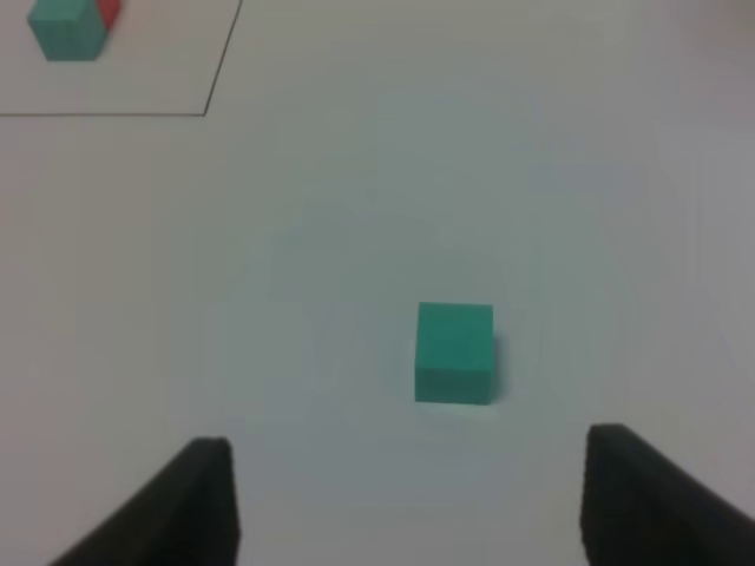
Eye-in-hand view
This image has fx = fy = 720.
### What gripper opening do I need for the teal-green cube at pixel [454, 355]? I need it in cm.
about 4.1 cm

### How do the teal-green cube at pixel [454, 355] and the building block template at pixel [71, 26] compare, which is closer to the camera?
the teal-green cube

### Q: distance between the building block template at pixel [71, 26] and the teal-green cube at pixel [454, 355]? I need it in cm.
about 41.0 cm

